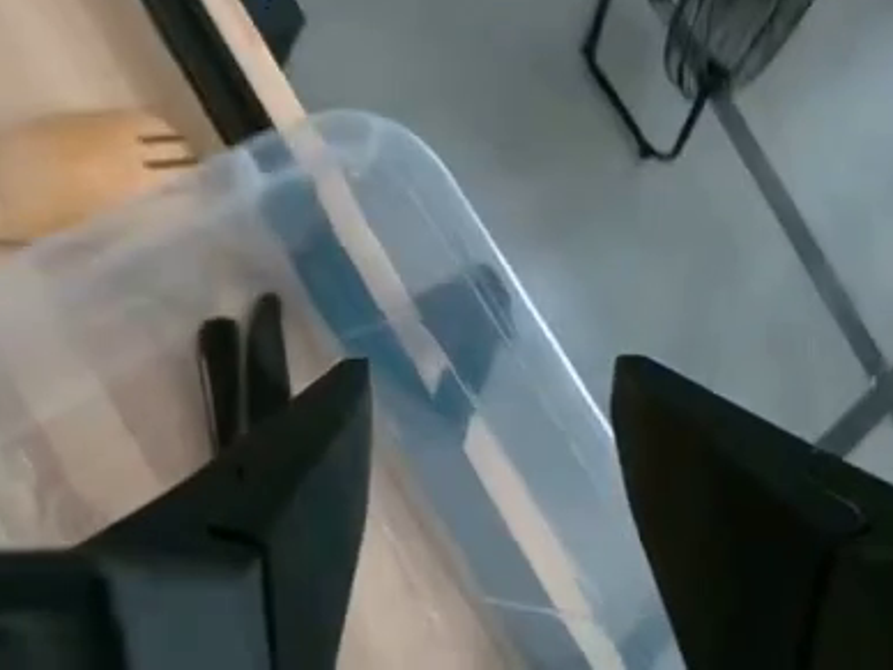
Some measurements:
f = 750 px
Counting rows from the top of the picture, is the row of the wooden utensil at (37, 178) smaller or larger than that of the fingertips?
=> Smaller.
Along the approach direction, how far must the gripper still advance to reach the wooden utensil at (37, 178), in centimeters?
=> Roughly 20.3 centimeters.
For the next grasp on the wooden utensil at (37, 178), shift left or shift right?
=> Left.
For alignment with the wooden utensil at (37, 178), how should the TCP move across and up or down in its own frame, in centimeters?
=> 17.5 centimeters to the left, then 2.2 centimeters down.
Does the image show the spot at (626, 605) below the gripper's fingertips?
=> Yes.
